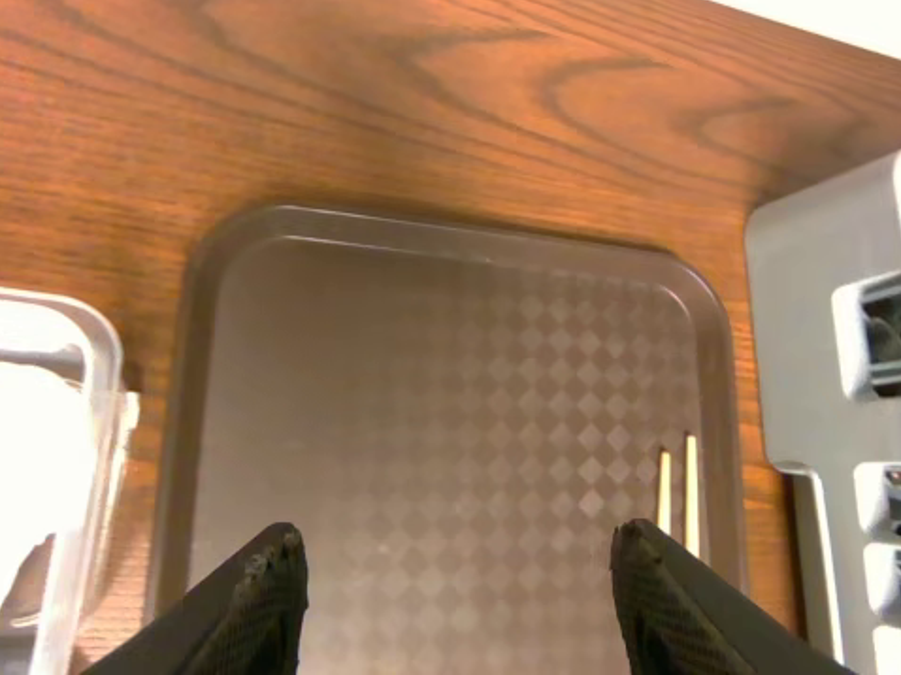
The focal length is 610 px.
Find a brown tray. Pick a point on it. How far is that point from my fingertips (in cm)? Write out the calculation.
Where the fingertips would meet: pixel (454, 553), depth ≈ 9.5 cm
Brown tray: pixel (445, 376), depth ≈ 31.5 cm
Forward = object depth - fingertip depth = 31.5 - 9.5 = 22.0 cm
Right of the fingertips ≈ -0.7 cm
Down from the fingertips ≈ -1.4 cm
Straight-line distance = √(forward² + right² + down²) = √(22.0² + (-0.7)² + (-1.4)²) = 22.1 cm
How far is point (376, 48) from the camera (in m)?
0.342
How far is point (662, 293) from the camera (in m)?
0.367
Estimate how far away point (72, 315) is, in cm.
18.4
